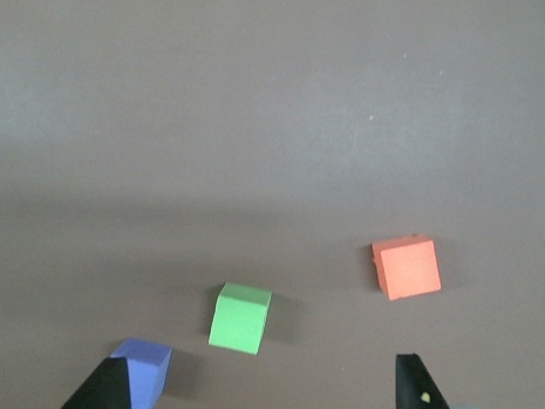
| axial distance tip to the green cube at (237, 329) (inches) | 14 |
| required lateral move for the green cube at (237, 329) | left |
| sideways move to the blue block at (145, 358) (inches; positive means left) | 6 |
| fingertip distance (the orange cube at (403, 259)) (inches) | 15 |
| the blue block at (145, 358) axial distance ahead of gripper (inches) | 14 |
